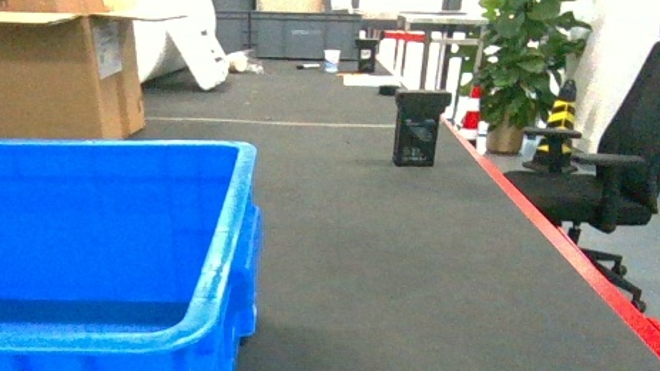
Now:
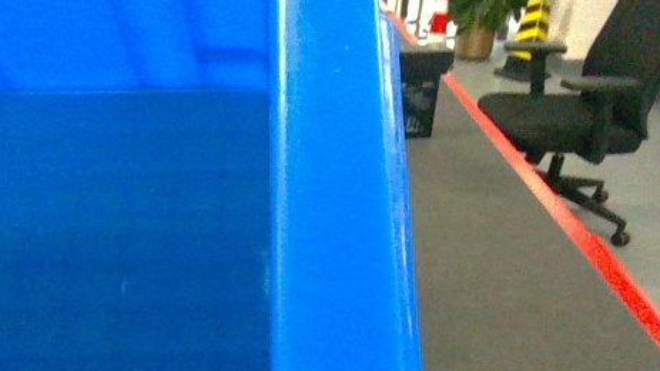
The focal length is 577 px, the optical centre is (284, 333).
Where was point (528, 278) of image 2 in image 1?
[494, 252]
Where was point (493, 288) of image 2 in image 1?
[463, 255]
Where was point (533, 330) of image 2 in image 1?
[490, 279]
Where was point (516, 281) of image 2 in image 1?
[484, 253]
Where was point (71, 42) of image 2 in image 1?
out of view
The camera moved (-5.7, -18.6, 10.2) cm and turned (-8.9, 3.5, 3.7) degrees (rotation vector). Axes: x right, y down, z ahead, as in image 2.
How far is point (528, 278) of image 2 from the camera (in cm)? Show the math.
Same point in image 1: (494, 252)
Lens distortion: small
With the camera's turn undone = (494, 252) rotated by (8.9, -3.5, -3.7) degrees = (453, 148)
Shift in y = 148 - 278 = -130 px
Pixels from centre = 148 - 333 = -185 px
Depth = (focal length * move down - pixels from centre * move ahead) / shift = (577 * (-18.6) - (-185) * 10.2) / (-130) = (-10732.2 - (-1887)) / (-130) = -8845.2 / (-130) = 68.0 cm
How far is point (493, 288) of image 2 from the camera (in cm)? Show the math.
Same point in image 1: (463, 255)
Lens distortion: small
With the camera's turn undone = (463, 255) rotated by (8.9, -3.5, -3.7) degrees = (422, 153)
Shift in y = 153 - 288 = -135 px
Pixels from centre = 153 - 333 = -180 px
Depth = (focal length * move down - pixels from centre * move ahead) / shift = (577 * (-18.6) - (-180) * 10.2) / (-135) = (-10732.2 - (-1836)) / (-135) = -8896.2 / (-135) = 65.9 cm
